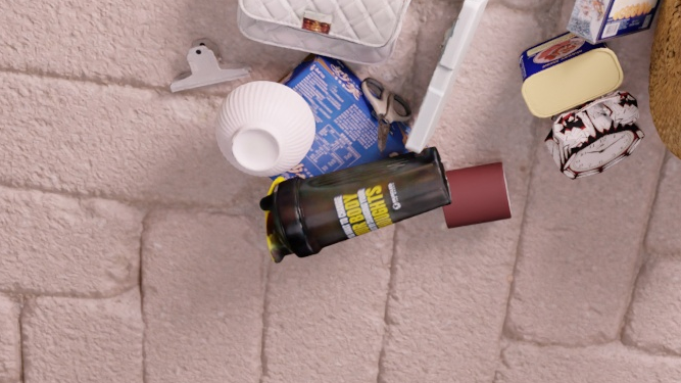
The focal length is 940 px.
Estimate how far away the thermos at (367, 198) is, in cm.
111.3
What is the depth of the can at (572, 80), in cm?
112.3
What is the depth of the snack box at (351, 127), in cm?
117.3
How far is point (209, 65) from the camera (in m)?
1.12
